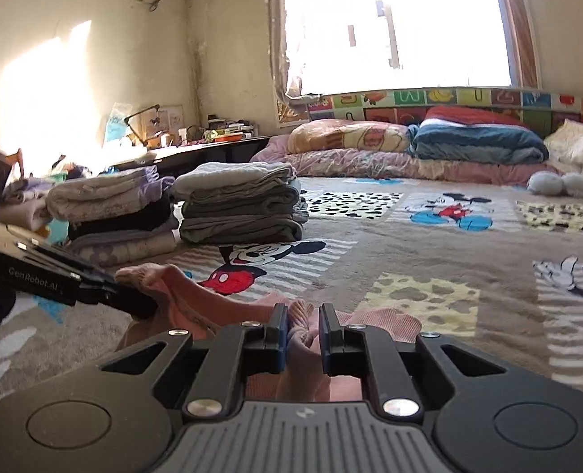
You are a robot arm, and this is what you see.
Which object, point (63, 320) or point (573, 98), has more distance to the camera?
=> point (573, 98)
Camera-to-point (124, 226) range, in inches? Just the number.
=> 23.5
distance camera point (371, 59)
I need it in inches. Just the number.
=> 66.3
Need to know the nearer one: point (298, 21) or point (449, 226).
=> point (449, 226)
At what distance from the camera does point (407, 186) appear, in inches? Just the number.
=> 42.4
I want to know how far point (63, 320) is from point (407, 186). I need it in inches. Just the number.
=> 40.9
